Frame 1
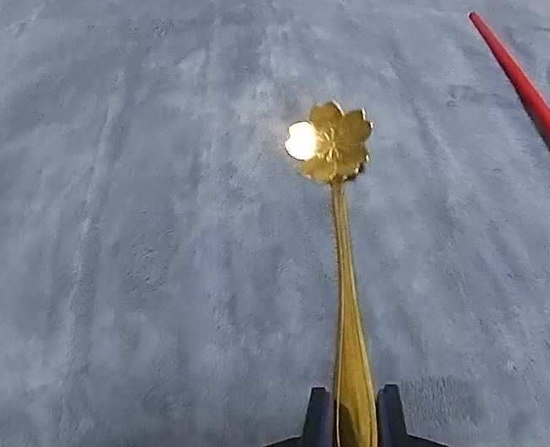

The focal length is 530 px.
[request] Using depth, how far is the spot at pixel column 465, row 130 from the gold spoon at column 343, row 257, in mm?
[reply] Around 74 mm
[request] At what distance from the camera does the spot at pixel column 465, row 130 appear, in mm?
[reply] Around 184 mm
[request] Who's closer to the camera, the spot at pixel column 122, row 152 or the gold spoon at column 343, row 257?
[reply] The gold spoon at column 343, row 257
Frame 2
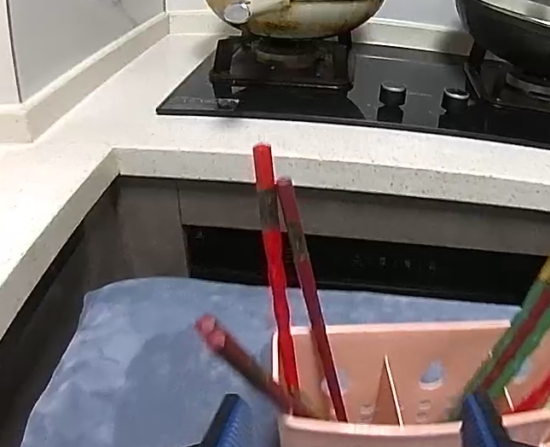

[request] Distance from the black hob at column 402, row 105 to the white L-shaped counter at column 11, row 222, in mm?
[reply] Around 540 mm
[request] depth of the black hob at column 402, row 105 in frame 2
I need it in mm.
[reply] Around 730 mm
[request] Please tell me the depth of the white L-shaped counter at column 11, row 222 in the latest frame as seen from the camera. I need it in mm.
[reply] Around 513 mm
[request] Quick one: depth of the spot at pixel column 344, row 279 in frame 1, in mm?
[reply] Around 148 mm
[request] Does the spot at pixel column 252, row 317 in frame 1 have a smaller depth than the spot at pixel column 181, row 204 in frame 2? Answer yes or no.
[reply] Yes
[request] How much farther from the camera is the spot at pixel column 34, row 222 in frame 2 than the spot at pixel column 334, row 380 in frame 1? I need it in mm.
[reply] 379 mm
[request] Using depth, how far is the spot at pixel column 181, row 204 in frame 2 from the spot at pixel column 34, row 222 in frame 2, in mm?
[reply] Around 230 mm
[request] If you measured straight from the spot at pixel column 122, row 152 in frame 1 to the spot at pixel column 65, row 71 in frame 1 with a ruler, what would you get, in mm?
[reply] Around 60 mm
